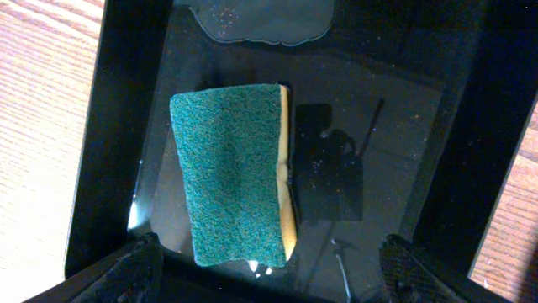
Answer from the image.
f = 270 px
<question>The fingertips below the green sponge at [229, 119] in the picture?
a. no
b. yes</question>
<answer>b. yes</answer>
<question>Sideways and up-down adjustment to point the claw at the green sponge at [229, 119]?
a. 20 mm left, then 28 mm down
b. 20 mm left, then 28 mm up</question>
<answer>b. 20 mm left, then 28 mm up</answer>
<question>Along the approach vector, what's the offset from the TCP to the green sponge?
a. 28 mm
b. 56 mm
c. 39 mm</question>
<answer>b. 56 mm</answer>
